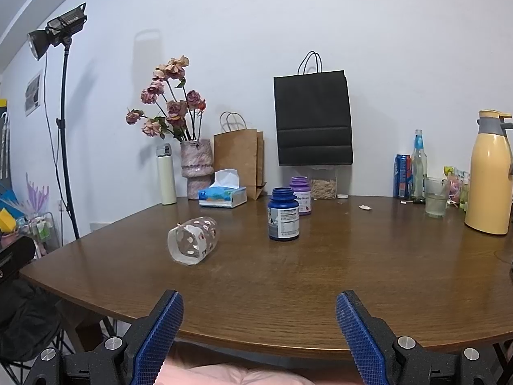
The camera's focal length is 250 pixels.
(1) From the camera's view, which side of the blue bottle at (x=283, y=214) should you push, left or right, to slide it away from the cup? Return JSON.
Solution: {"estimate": "left"}
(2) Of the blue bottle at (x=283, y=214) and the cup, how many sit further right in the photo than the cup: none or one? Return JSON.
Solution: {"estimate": "one"}
